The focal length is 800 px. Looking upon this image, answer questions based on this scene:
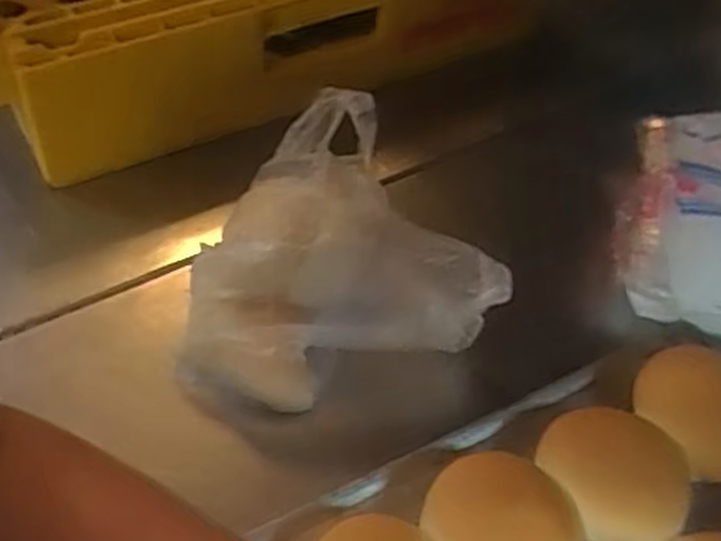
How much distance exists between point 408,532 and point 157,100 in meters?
0.387

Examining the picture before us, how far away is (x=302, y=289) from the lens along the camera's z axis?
1.708 ft

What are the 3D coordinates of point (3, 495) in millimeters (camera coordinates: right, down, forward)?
(-112, 70, 246)

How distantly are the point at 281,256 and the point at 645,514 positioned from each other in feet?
0.872

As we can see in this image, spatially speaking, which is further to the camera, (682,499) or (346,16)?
(346,16)

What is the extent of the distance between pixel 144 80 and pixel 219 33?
0.077m

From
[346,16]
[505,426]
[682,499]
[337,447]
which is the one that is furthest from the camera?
[346,16]

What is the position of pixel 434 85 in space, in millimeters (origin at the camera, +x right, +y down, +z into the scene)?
(69, -170, 737)

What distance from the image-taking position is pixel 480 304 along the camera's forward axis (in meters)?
0.505

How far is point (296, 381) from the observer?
51.1cm

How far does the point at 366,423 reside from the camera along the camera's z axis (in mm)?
587

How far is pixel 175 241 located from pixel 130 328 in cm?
7.7

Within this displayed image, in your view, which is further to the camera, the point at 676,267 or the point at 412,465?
the point at 676,267

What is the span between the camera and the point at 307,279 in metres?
0.518

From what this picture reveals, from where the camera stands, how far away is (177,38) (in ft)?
1.843

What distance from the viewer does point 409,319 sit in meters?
0.515

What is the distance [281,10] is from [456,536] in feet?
1.327

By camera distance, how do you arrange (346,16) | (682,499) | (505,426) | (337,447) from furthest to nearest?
(346,16) > (337,447) > (505,426) > (682,499)

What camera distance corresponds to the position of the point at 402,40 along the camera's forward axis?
680 millimetres

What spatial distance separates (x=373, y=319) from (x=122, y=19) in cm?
27.2

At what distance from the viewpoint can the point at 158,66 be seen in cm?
59.3

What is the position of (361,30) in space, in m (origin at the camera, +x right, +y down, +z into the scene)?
(0.000, -0.198, 0.658)

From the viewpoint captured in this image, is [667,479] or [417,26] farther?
[417,26]
